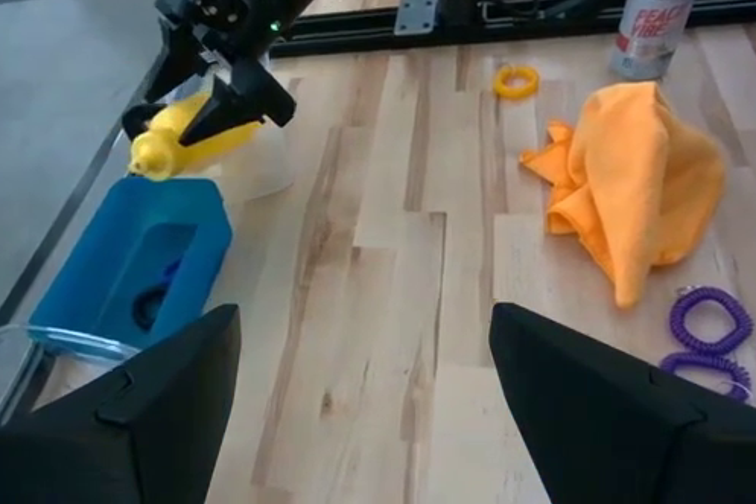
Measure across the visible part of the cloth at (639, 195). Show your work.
True span ≈ 13.7 cm
Opposite edges: (574, 127), (691, 249)
Span in the image = √((691 − 574)² + (249 − 127)²) = 169 px
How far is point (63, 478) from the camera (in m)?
0.05
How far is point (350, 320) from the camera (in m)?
0.44
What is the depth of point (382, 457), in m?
0.36
